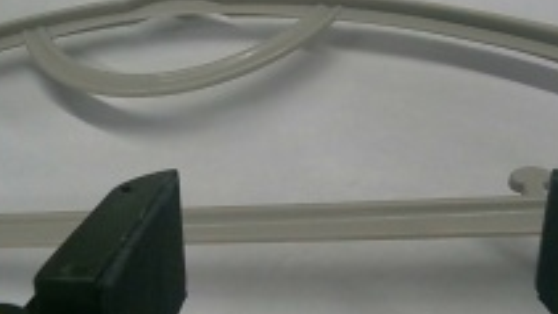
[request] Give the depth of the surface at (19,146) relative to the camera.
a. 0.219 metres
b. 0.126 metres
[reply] a
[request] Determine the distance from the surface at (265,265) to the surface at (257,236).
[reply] 0.018 metres
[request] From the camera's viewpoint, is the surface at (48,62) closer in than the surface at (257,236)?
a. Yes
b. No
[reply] b
